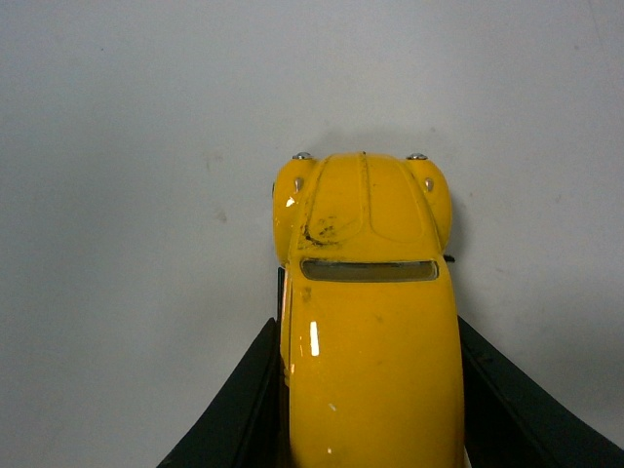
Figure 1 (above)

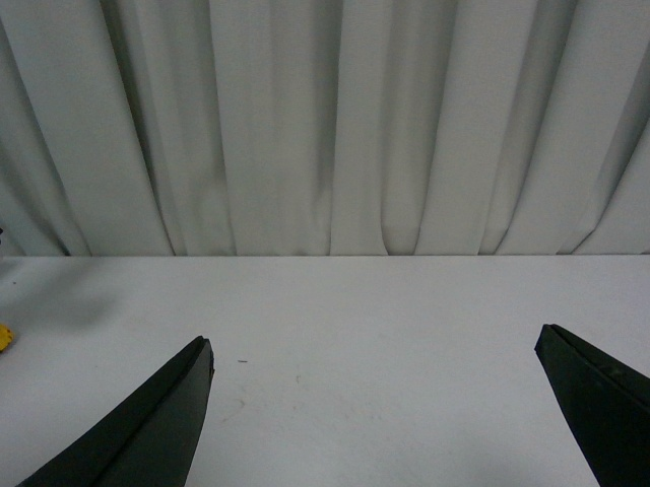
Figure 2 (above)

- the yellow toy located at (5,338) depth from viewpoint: 44.8 centimeters
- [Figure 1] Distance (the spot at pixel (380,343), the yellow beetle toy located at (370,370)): 0.6 centimeters
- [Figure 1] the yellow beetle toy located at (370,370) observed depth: 7.3 centimeters
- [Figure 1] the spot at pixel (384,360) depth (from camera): 7.4 centimeters
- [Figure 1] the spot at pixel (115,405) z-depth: 10.5 centimeters
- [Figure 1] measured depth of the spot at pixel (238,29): 13.8 centimeters
